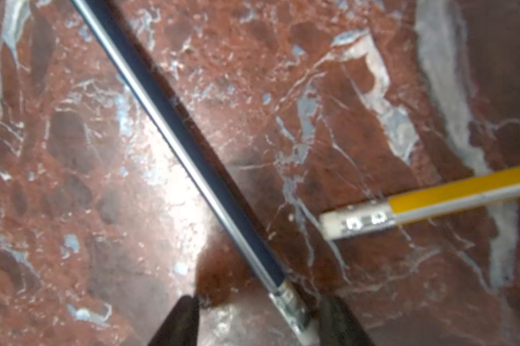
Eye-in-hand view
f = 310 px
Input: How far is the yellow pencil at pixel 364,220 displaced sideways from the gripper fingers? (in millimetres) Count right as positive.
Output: +29
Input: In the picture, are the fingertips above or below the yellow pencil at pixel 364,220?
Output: below
